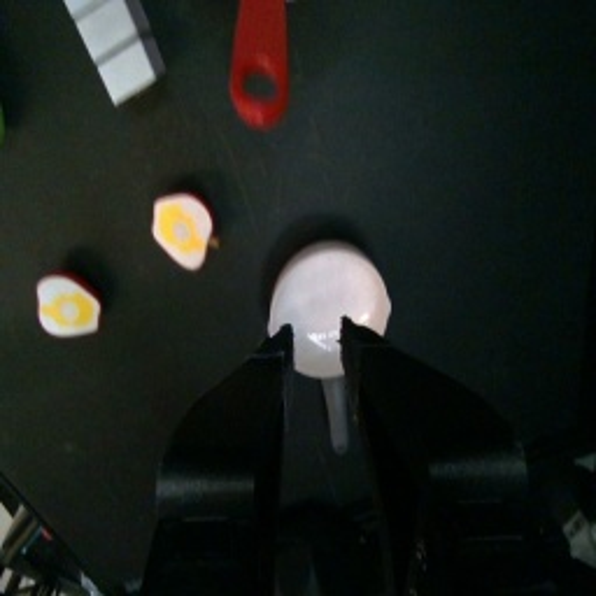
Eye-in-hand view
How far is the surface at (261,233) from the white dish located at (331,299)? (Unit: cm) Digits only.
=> 8.3
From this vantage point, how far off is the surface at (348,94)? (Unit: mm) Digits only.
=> 312
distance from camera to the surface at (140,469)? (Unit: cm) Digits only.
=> 46.5
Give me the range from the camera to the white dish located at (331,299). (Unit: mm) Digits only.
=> 363
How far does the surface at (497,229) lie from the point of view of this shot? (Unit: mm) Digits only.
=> 371
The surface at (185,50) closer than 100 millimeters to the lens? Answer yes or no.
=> no
